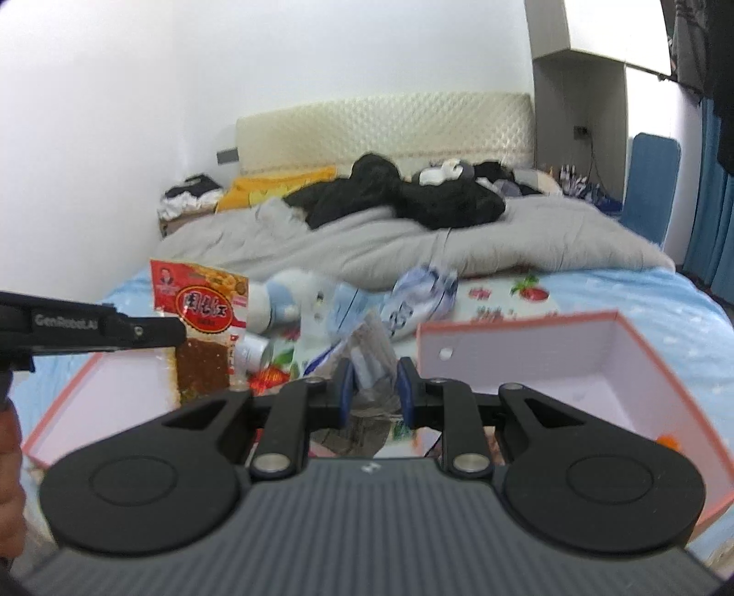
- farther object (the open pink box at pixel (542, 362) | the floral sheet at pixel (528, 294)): The floral sheet
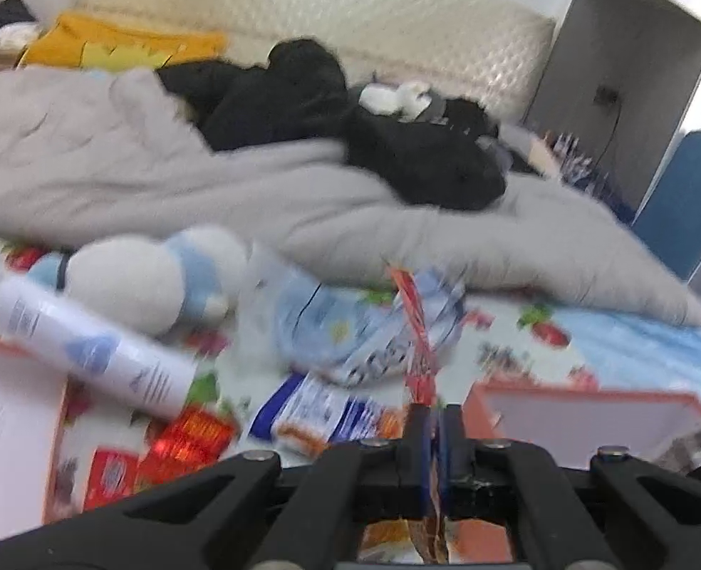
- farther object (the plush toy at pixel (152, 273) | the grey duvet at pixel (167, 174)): The grey duvet
